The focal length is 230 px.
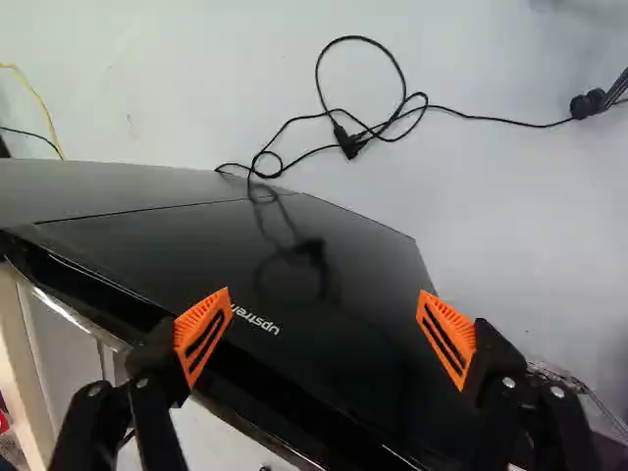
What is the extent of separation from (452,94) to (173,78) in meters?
1.097

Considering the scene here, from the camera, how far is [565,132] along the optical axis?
69.3 centimetres

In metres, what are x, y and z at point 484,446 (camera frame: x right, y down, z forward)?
(0.057, 0.071, 0.080)

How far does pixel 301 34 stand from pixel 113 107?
3.197 ft

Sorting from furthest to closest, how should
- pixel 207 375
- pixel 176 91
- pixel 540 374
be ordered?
pixel 176 91 → pixel 540 374 → pixel 207 375

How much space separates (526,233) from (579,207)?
164 millimetres

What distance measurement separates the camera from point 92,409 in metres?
0.092

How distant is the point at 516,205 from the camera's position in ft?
2.547

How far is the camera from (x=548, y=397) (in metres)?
0.097

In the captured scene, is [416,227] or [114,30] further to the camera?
[114,30]

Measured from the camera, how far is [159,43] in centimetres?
95.9

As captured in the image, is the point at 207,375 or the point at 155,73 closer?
the point at 207,375

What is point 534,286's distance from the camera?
2.666ft

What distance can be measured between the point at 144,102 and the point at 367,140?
1021mm

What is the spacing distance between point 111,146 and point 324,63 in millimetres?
1129

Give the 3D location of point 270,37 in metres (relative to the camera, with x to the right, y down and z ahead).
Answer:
(-0.190, -0.751, 0.842)

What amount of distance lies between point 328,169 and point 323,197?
0.110 metres

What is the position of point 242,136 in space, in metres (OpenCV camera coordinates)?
(-0.327, -0.442, 0.961)

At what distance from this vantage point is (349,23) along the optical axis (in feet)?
2.516

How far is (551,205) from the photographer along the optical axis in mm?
750

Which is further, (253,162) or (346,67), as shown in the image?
(253,162)

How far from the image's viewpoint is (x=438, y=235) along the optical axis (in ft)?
2.821

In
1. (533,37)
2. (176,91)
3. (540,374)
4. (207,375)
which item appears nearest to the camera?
(207,375)
